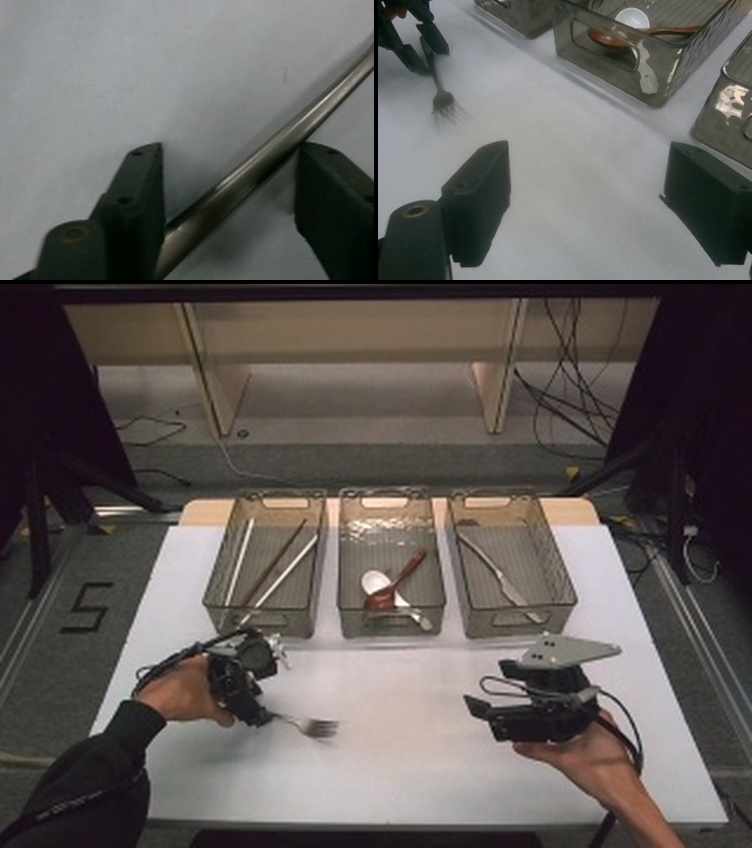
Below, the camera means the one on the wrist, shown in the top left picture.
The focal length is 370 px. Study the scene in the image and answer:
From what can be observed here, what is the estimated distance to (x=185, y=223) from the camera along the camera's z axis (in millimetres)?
107

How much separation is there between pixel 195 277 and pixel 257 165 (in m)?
0.040

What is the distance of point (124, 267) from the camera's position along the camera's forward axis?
6.9 centimetres

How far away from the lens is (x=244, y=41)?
101 mm

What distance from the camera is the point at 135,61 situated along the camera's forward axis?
103mm

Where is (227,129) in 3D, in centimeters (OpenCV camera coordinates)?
(1.2, -0.3, 10.5)

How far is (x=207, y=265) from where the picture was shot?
0.364ft

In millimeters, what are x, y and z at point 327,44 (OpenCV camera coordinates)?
(39, -26, 100)

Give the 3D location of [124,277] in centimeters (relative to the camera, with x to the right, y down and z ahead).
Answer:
(-1.2, 2.6, 6.9)

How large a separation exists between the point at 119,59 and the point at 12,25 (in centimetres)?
3.1

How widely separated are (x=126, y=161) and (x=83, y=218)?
3.5 centimetres

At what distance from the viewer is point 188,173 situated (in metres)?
0.107

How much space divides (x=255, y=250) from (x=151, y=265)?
45 millimetres

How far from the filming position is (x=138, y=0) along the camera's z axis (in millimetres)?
100

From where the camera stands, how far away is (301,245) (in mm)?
109

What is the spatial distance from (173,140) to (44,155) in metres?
0.038

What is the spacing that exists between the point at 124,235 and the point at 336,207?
43 mm

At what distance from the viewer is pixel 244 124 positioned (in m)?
0.104
